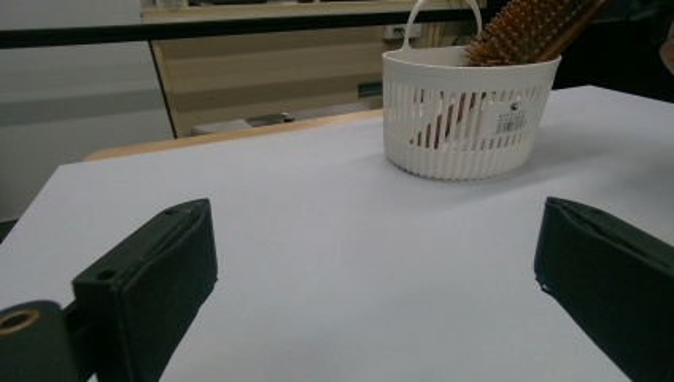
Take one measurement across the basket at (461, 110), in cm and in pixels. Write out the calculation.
Real span ≈ 14.2 cm
Opposite edges: (383, 101), (539, 124)
Apparent span = √((539 - 383)² + (124 - 101)²) = 158 px
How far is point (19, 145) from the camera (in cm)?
116.8
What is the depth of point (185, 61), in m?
1.264
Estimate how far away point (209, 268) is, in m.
0.086
